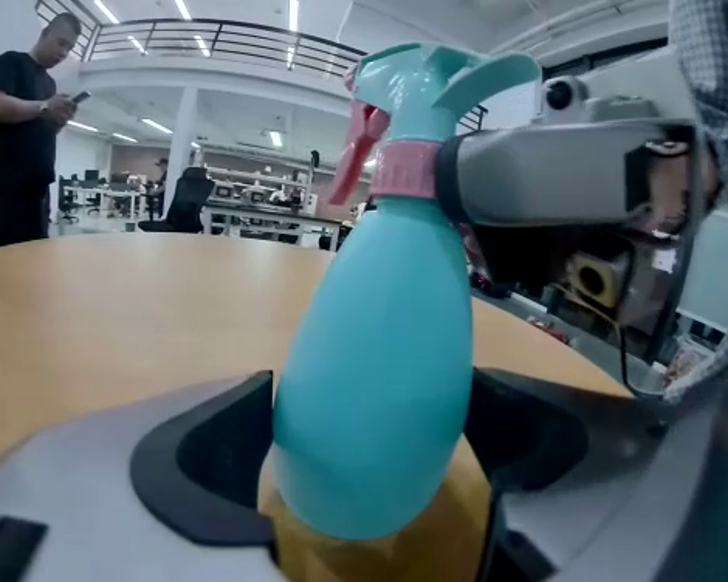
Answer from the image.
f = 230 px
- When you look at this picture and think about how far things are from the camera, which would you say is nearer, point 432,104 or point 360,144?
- point 432,104
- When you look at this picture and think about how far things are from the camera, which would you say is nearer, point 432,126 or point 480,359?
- point 432,126
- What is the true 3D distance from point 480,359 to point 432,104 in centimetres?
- 27.4 cm
